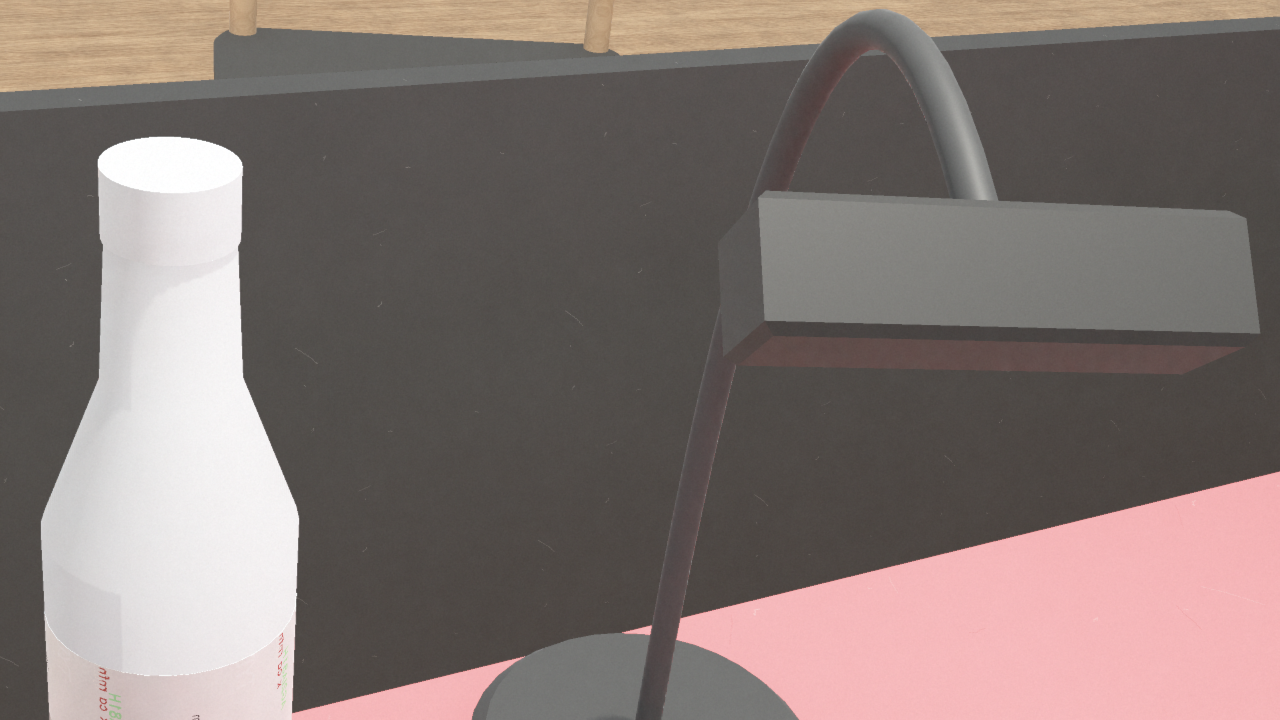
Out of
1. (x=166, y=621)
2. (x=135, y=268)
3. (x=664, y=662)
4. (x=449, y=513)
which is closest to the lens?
(x=135, y=268)

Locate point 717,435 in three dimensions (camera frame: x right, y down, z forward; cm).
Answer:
(2.2, 2.1, 48.1)

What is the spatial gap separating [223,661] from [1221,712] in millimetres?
385

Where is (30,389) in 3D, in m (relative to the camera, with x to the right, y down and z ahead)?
(-0.255, 0.012, 0.715)

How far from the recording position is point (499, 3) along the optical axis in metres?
3.477

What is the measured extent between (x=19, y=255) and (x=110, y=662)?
0.333 m

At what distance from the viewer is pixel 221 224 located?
0.366 metres

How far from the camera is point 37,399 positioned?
0.719 metres

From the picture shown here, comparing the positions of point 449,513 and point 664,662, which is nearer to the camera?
point 664,662

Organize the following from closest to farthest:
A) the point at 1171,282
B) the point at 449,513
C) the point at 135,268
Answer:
1. the point at 1171,282
2. the point at 135,268
3. the point at 449,513

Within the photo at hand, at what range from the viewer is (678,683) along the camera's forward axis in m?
0.571

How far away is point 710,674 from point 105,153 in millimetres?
293

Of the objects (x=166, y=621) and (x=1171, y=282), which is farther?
(x=166, y=621)

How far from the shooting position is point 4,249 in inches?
26.76

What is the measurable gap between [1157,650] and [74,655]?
41.7cm

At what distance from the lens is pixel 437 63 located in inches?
70.20

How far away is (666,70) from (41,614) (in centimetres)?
37.7

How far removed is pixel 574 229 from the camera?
813 mm

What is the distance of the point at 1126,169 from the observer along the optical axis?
98.6 centimetres

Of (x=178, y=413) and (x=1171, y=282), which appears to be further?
(x=178, y=413)

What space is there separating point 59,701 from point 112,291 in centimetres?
11.0

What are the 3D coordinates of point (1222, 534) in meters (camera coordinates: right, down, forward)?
(0.249, 0.075, 0.732)

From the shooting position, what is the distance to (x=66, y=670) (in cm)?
40.6
